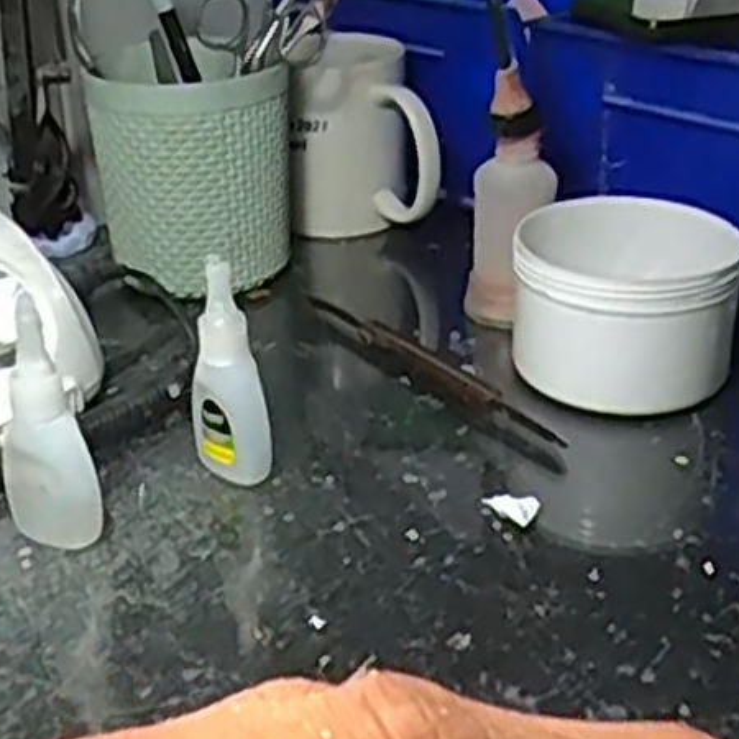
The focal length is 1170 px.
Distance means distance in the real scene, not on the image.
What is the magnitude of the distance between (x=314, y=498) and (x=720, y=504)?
144mm

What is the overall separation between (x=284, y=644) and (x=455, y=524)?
0.079m

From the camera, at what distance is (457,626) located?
0.364 meters

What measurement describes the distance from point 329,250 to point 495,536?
270 mm

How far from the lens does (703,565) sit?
1.254 ft

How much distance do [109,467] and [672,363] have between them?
0.720ft

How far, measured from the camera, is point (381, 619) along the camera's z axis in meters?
0.365

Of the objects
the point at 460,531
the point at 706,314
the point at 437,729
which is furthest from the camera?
the point at 706,314

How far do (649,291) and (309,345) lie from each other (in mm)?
158

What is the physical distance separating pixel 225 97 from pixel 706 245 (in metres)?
0.217

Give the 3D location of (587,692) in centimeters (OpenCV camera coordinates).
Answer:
(6.2, 9.1, 33.6)

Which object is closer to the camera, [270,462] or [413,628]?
[413,628]

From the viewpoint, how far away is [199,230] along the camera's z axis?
54.2 cm

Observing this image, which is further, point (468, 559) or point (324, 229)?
point (324, 229)

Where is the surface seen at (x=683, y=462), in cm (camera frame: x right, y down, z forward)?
(11.7, 3.4, 43.5)

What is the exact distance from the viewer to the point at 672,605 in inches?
14.53

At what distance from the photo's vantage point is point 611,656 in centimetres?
35.1

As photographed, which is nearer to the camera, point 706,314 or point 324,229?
point 706,314

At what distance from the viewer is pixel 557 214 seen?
503 mm

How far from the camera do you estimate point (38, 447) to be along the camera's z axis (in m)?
0.382

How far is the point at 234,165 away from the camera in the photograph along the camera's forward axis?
1.747 ft

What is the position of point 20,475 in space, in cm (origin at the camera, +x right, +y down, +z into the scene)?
(-11.6, 3.5, 39.2)

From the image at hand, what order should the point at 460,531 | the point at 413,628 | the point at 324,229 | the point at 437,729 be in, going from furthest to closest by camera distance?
the point at 324,229
the point at 460,531
the point at 413,628
the point at 437,729
